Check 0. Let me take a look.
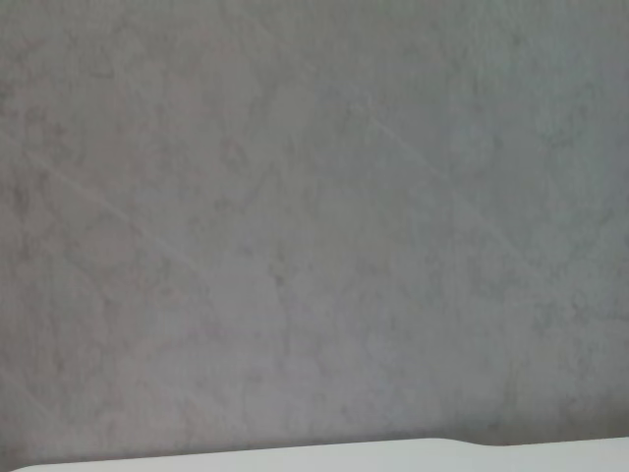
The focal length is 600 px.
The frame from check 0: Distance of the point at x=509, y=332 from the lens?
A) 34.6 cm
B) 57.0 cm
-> B
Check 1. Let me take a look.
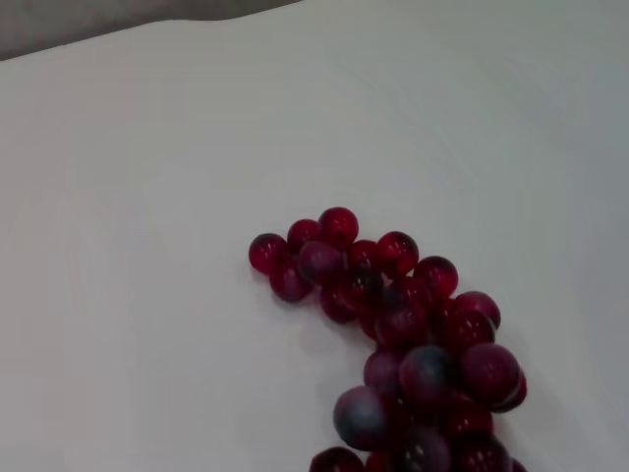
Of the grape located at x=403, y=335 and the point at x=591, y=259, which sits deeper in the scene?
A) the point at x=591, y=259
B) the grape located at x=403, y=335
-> A
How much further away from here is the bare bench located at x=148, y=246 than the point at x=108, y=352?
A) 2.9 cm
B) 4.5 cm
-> B
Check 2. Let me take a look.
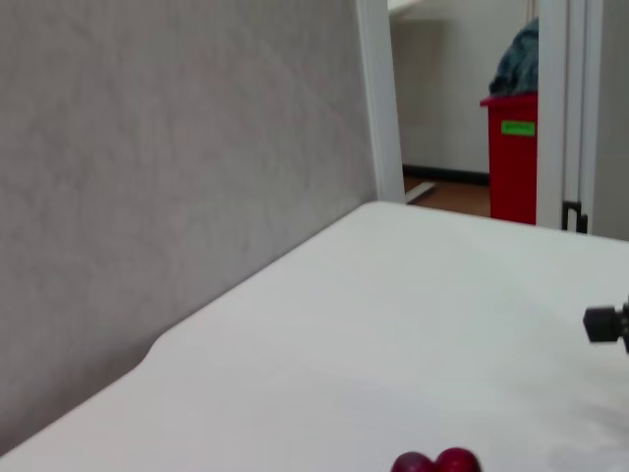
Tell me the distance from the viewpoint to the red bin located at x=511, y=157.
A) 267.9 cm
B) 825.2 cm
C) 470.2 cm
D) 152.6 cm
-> D
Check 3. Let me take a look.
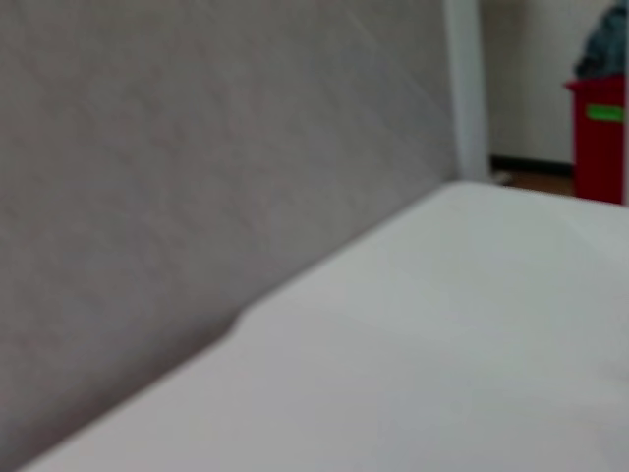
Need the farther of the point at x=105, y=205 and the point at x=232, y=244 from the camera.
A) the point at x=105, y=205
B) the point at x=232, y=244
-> B
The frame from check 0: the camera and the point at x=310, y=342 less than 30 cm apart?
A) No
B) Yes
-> A
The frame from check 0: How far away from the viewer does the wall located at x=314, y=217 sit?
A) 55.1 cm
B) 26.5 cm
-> A
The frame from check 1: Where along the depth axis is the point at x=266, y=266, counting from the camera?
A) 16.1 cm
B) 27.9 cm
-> B
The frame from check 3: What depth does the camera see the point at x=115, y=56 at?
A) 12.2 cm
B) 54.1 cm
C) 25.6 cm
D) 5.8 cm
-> B
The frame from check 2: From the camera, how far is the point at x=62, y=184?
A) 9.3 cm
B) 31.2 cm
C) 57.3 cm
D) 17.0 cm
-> C
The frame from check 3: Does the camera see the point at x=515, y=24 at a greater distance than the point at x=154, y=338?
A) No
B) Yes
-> B
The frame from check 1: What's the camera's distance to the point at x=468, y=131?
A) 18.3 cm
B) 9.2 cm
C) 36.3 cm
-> C
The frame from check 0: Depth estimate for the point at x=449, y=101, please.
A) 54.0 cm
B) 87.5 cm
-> A
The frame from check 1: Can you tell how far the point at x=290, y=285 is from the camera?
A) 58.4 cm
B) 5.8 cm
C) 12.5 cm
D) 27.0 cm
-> D
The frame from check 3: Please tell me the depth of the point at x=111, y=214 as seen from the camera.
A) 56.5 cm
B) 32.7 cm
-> A
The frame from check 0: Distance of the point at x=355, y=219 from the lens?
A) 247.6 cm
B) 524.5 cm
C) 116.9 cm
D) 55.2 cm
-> D
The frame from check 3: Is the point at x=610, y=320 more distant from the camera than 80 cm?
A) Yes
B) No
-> B
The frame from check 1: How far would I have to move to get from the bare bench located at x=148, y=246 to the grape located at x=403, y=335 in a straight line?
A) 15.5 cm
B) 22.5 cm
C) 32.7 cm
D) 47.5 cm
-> A
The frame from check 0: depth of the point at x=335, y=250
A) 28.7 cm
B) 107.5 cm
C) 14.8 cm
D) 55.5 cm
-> D
